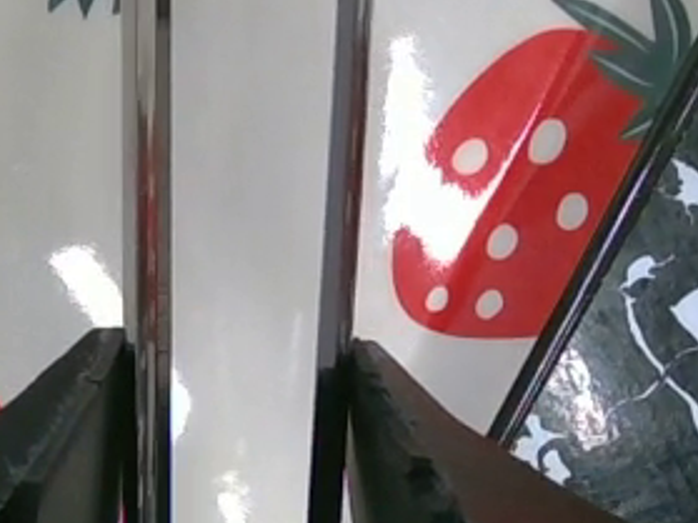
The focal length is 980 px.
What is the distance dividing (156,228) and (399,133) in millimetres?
54

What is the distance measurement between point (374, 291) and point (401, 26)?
0.180ft

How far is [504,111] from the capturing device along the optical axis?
200mm

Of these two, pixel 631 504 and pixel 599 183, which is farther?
pixel 631 504

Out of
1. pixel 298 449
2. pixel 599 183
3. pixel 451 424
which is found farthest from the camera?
pixel 298 449

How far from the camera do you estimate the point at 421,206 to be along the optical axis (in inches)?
8.03

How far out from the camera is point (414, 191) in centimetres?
20.3

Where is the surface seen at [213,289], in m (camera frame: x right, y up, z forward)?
(-0.029, -0.006, 0.207)

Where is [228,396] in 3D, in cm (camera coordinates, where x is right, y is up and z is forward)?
(-2.6, -2.9, 21.3)

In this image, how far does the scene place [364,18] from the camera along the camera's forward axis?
0.194 meters

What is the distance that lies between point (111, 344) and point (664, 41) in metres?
0.121

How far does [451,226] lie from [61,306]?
0.085m

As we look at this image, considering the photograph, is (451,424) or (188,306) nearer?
(451,424)

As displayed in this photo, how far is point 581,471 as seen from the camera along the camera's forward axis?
0.226 m

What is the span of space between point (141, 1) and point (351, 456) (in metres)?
0.102

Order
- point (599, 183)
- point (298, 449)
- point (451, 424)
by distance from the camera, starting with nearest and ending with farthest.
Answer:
point (451, 424) → point (599, 183) → point (298, 449)

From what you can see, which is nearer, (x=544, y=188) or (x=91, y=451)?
(x=91, y=451)

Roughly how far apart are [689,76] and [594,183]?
2.6cm

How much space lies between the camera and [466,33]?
0.641 ft

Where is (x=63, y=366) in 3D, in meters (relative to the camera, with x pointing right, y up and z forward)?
(-0.038, -0.014, 0.126)

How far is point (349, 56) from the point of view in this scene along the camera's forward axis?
0.196 meters

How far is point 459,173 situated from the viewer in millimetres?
203

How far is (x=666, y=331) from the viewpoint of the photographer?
0.715ft
